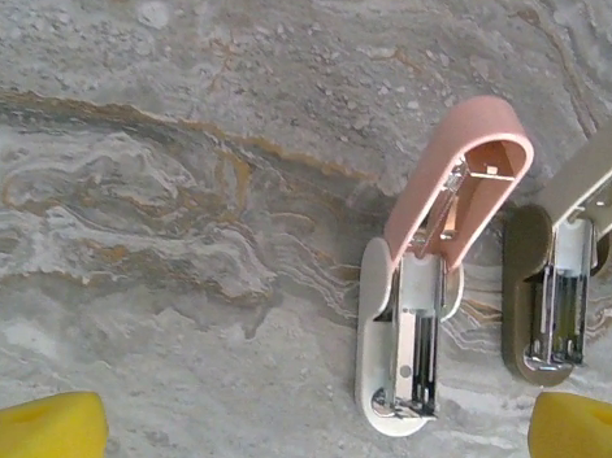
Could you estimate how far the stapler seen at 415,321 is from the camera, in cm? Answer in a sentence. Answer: The camera sees the stapler seen at 415,321 at a depth of 16.7 centimetres.
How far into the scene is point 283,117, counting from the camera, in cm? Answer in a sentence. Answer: Point 283,117 appears at a camera distance of 18.4 centimetres.
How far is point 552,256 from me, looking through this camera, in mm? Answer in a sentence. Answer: From the viewpoint of this photo, point 552,256 is 177 millimetres away.
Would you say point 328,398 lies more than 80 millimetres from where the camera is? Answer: yes
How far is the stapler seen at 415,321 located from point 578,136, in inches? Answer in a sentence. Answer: The estimated distance from point 578,136 to the stapler seen at 415,321 is 4.4 inches.
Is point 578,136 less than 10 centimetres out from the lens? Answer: no
